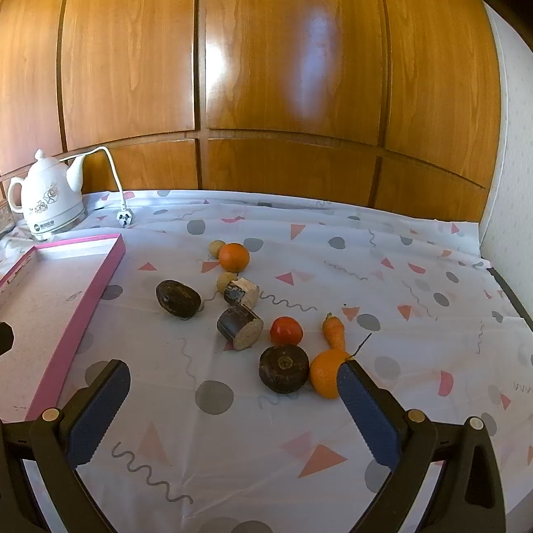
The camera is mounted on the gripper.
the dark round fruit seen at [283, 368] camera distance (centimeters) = 18.7
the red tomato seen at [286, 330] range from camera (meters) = 0.221
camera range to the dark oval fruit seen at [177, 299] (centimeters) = 24.3
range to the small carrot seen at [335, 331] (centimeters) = 22.7
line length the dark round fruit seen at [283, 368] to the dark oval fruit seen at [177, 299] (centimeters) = 12.1
